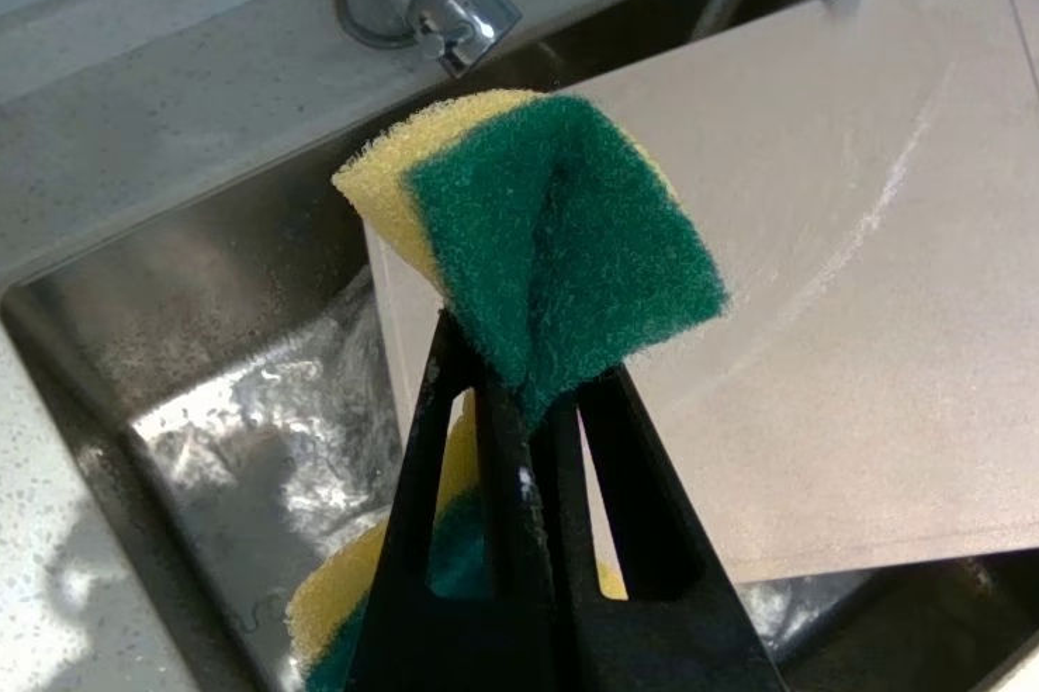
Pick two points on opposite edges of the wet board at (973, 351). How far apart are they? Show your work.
True span ≈ 23.8 cm
Edges: (864, 2), (1034, 547)
Span in the image = sqrt((1034 - 864)^2 + (547 - 2)^2) = 571 px
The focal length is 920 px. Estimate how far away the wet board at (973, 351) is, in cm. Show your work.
Depth = focal length * true span / span in the image = 920 * 23.8 / 571 = 38.3 cm
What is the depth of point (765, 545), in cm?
37.4
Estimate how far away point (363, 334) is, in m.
0.67
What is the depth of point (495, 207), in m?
0.11
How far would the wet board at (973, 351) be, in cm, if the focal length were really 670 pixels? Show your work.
Depth = focal length * true span / span in the image = 670 * 23.8 / 571 = 27.9 cm
